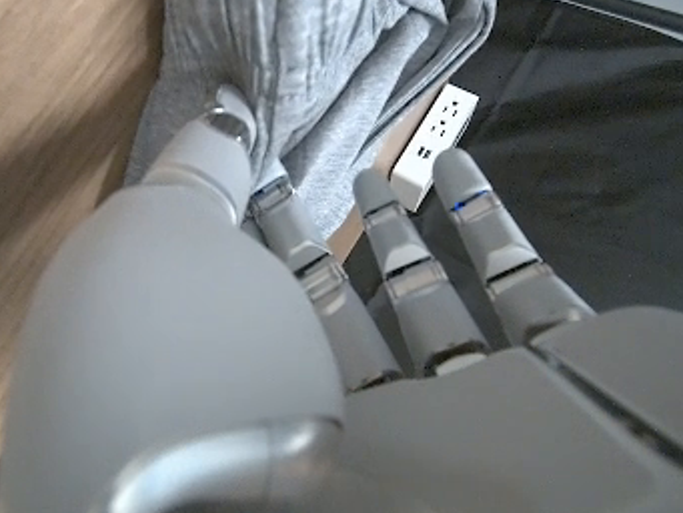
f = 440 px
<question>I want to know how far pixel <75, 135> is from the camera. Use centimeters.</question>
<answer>12.6 cm</answer>
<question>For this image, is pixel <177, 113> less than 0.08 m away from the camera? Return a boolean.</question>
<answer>False</answer>
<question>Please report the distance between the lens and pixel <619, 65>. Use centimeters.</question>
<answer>69.4 cm</answer>
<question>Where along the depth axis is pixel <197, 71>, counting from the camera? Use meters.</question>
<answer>0.130 m</answer>
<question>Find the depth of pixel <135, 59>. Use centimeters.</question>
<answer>13.5 cm</answer>
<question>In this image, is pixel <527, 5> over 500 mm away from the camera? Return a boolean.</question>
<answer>True</answer>
